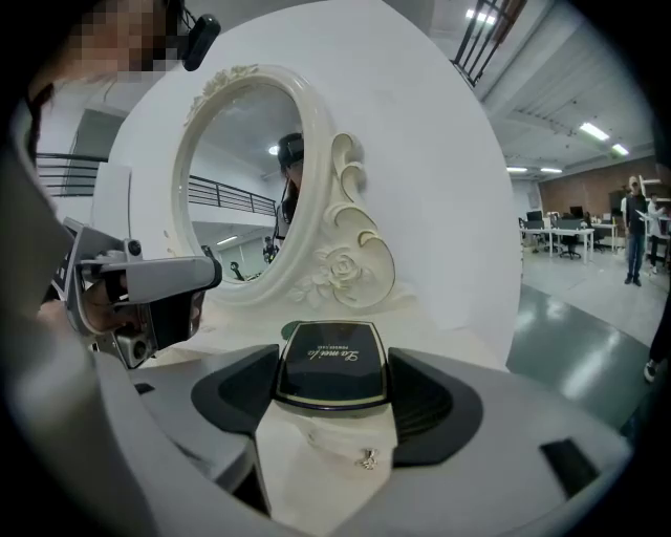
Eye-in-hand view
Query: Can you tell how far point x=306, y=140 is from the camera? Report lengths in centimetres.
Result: 22.7 cm
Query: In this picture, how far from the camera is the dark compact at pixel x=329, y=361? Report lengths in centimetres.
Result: 9.6 cm
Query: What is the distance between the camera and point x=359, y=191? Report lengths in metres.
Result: 0.247 m
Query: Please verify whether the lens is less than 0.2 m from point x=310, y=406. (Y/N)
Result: Y
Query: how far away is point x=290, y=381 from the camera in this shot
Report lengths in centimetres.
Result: 8.7 cm
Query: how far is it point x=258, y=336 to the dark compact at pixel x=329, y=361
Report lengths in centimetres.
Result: 25.6 cm
